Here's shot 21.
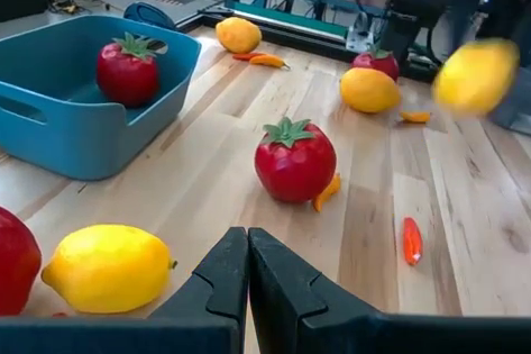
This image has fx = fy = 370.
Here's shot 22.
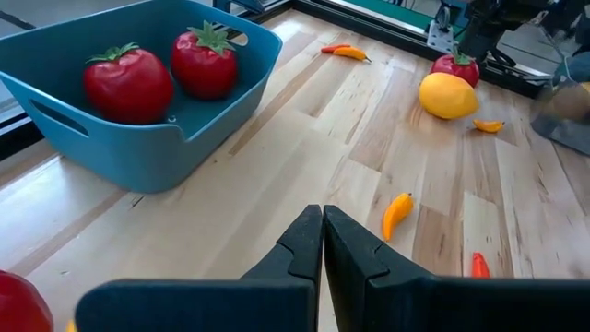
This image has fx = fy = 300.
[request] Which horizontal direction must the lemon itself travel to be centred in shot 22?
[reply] left
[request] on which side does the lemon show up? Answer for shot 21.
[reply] left
